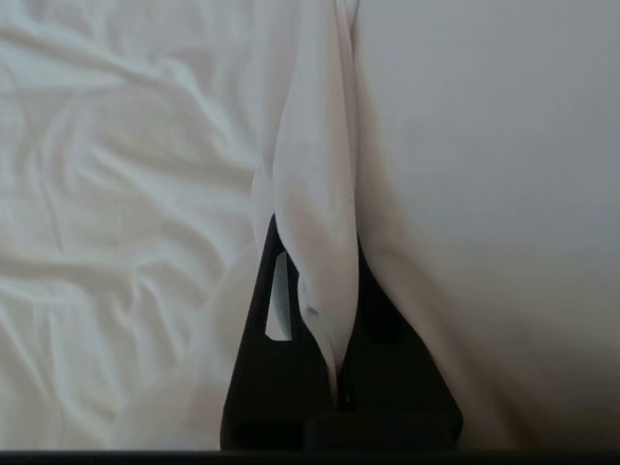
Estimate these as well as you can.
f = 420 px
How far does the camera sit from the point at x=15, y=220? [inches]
10.7in
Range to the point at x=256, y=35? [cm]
27.5cm
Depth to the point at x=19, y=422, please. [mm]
261mm
